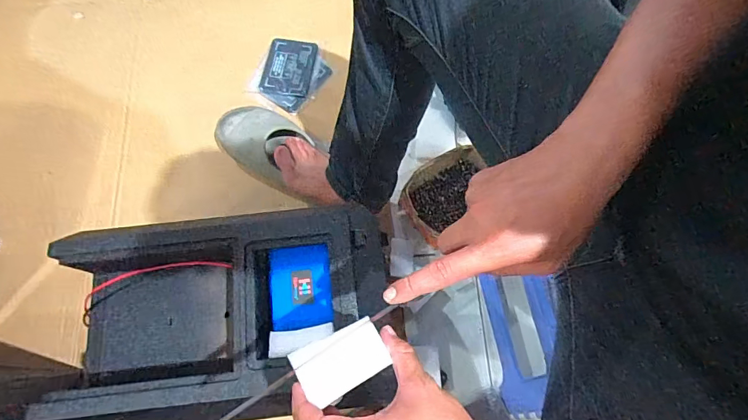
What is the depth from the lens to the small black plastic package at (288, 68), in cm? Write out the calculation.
Opposite edges: (295, 40), (281, 95)
Real span across the view ≈ 12.5 cm
Span in pixels = √((295 - 281)² + (95 - 40)²) = 57 px
Focal length ≈ 420 px
Distance from the camera = focal length × real span / span in pixels = 420 × 12.5 / 57 = 92.1 cm
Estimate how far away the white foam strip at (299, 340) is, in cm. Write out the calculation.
Opposite edges: (268, 341), (333, 332)
Real span across the view ≈ 7.2 cm
Span in pixels = √((333 - 268)² + (341 - 332)²) = 66 px
Distance from the camera = focal length × real span / span in pixels = 420 × 7.2 / 66 = 45.8 cm
